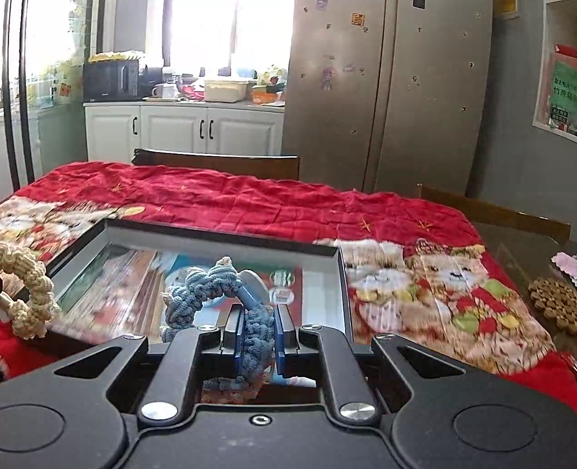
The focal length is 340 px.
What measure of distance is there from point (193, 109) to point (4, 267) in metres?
1.831

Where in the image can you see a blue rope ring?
(216, 294)

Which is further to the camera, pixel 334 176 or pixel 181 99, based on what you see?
pixel 181 99

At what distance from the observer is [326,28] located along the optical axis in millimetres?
1227

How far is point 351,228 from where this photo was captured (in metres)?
0.542

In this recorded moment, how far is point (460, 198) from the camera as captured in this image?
2.495 feet

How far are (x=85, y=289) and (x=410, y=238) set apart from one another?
47.5 centimetres

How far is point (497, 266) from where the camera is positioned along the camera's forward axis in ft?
1.505

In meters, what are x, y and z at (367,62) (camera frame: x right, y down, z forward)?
(0.347, -0.722, 1.278)

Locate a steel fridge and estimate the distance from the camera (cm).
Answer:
(389, 71), 128.2 cm

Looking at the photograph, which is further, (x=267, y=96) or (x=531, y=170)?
(x=267, y=96)

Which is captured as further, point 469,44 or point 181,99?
point 181,99

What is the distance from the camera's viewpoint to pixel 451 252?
0.501 m

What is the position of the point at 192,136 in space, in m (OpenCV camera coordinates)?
(-0.554, -0.573, 1.858)

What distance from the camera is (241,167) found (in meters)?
0.862

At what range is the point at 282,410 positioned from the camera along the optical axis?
5.8cm

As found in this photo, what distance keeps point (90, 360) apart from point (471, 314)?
0.413 m

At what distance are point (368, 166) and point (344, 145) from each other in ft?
0.479

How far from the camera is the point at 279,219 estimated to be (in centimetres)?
55.3
